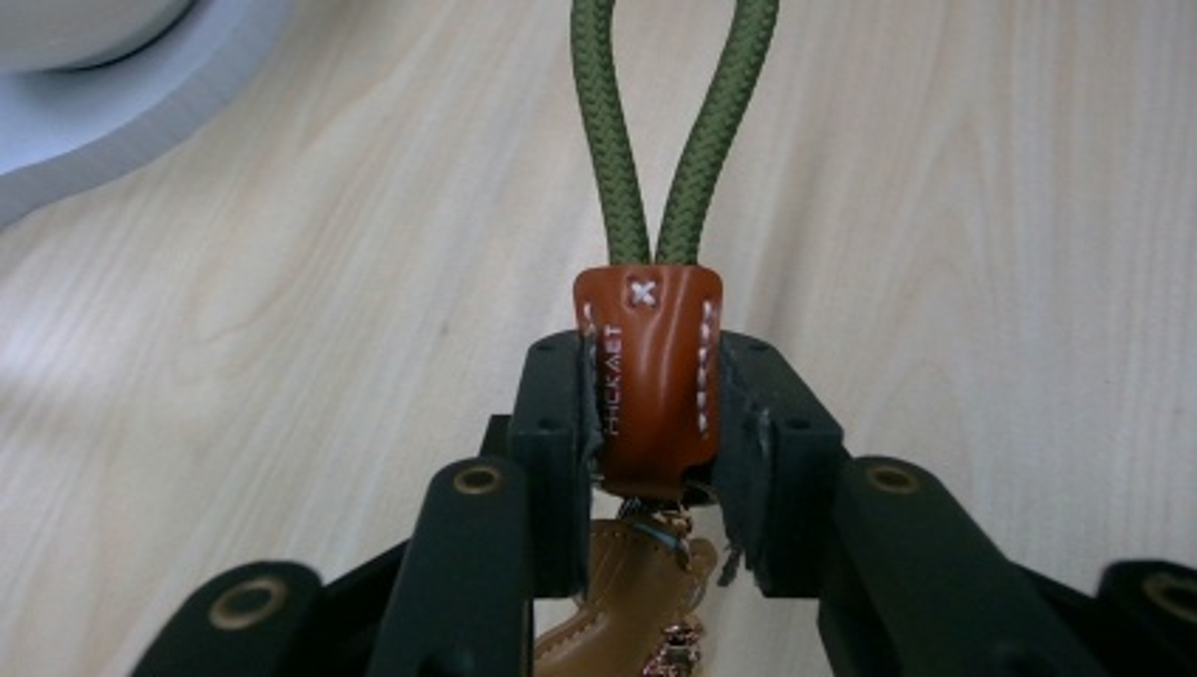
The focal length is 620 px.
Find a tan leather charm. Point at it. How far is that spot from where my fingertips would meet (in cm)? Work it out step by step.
Where the fingertips would meet: at (650, 379), depth ~ 11.4 cm
Tan leather charm: at (645, 306), depth ~ 9.4 cm
Forward = object depth - fingertip depth = 9.4 - 11.4 = -2.0 cm
Right of the fingertips ~ -0.2 cm
Down from the fingertips ~ -1.2 cm
Distance = sqrt(forward**2 + right**2 + down**2) = sqrt((-2.0)**2 + (-0.2)**2 + (-1.2)**2) = 2.3 cm
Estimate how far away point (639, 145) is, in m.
0.18
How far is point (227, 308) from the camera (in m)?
0.18
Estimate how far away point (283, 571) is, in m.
0.06
